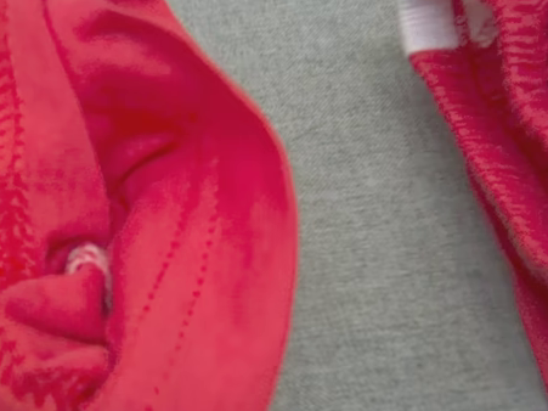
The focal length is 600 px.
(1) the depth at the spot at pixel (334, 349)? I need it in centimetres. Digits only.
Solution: 13
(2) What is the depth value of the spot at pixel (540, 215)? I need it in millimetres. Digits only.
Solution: 141
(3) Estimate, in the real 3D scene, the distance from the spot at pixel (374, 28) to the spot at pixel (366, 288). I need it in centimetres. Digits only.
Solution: 9
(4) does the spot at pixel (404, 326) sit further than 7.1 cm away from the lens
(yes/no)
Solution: Yes.
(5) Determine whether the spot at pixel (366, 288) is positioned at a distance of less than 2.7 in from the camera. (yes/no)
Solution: No.
